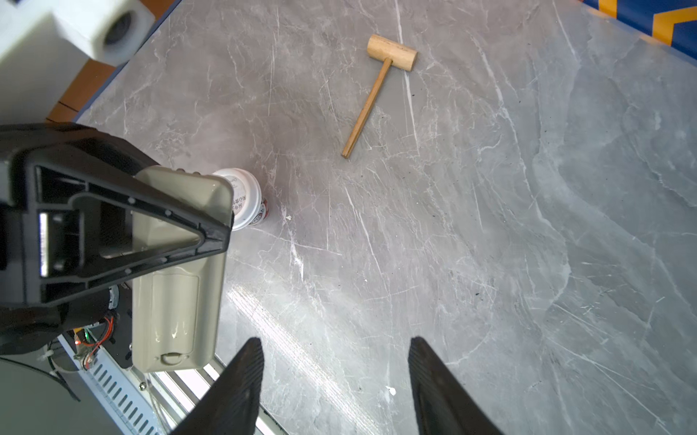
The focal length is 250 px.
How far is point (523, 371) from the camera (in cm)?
29.6
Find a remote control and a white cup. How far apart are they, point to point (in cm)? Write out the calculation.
Remote control: pixel (189, 196), depth ≈ 13.4 cm
White cup: pixel (247, 196), depth ≈ 28.2 cm
Offset in the image plane ≈ 2.6 cm
Depth offset = 28.2 − 13.4 = 14.8 cm
Distance = √(offset in the image plane² + depth offset²) = √(2.6² + 14.8²) = 15.0 cm
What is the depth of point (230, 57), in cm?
41.2
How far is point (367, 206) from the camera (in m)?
0.347
